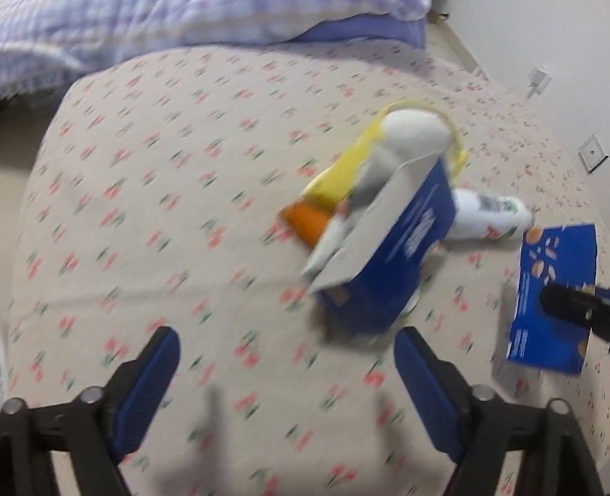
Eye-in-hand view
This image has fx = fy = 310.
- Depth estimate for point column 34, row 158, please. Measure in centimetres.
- 55.5 centimetres
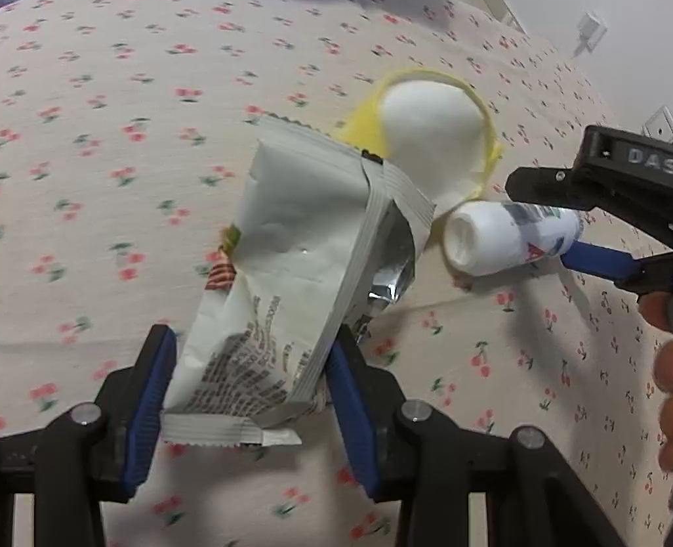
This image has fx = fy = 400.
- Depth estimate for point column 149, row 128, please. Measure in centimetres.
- 19.3 centimetres
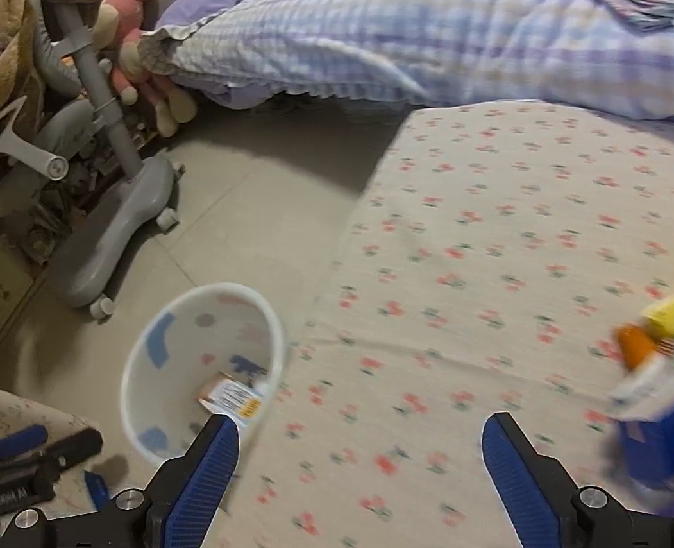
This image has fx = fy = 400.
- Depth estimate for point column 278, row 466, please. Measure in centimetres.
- 24.3 centimetres
